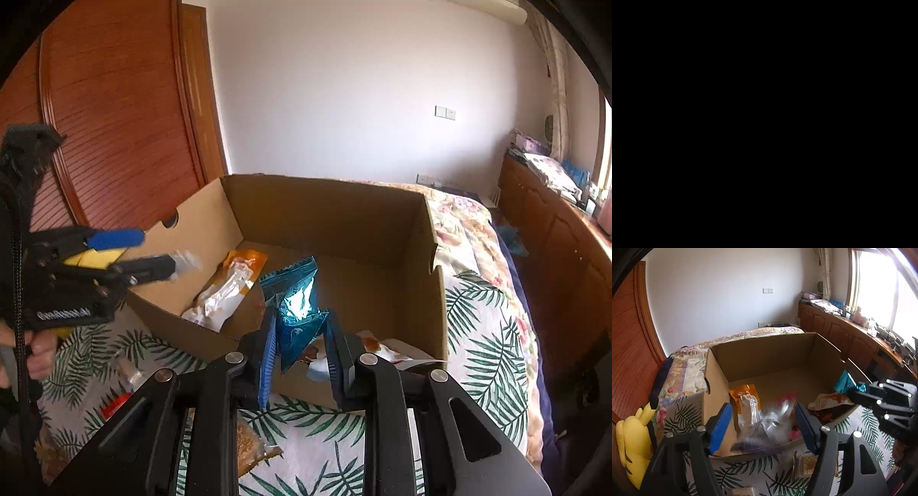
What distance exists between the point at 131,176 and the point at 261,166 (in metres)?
1.537

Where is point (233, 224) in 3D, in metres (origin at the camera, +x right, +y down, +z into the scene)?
(-0.115, -0.050, 0.390)

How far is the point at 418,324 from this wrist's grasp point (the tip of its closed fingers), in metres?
0.116

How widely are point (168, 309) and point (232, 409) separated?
0.270 meters

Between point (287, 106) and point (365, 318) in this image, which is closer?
point (365, 318)

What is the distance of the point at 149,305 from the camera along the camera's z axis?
6.28 inches

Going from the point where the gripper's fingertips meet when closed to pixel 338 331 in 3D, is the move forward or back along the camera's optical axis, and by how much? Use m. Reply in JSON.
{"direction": "back", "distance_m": 0.037}

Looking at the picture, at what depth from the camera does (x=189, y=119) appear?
3.177 ft

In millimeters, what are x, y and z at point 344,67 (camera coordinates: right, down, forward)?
(337, -1414, 1347)

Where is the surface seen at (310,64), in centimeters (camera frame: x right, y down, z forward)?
(7.9, -148.0, 139.6)

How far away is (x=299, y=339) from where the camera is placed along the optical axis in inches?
4.03

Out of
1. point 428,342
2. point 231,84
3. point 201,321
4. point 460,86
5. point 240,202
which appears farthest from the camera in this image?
point 231,84

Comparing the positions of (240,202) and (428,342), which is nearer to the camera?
(428,342)

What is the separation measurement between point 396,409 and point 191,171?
1307mm

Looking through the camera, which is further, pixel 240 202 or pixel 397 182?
pixel 397 182

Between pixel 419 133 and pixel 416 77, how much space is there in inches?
18.70

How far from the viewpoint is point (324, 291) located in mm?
317

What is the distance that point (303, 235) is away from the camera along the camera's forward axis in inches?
14.44

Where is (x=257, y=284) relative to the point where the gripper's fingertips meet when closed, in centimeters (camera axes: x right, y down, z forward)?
(-6.2, 1.0, 20.5)

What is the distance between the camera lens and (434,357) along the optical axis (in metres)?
0.119

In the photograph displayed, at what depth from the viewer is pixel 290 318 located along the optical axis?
0.107 m

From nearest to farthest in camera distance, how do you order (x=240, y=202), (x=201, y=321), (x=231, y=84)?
(x=201, y=321)
(x=240, y=202)
(x=231, y=84)

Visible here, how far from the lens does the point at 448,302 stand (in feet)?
0.908

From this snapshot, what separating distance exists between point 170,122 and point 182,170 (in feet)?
0.859

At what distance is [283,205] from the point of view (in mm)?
345

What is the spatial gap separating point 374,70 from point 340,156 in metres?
0.817

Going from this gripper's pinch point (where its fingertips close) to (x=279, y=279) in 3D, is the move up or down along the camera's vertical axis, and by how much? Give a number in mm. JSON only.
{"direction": "up", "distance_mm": 21}
